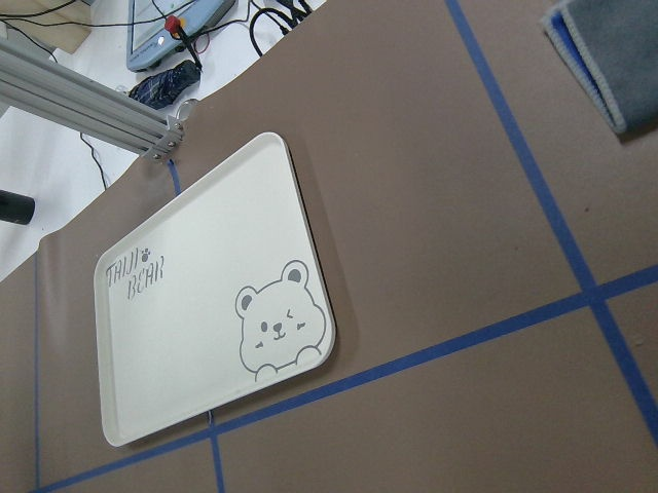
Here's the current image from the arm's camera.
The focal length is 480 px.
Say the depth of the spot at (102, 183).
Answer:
38.1 in.
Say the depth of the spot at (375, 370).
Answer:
16.0 in.
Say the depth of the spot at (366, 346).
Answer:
16.3 in.
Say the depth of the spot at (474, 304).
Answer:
14.4 in.
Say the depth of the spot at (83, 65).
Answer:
44.8 in.
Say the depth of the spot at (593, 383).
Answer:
12.2 in.
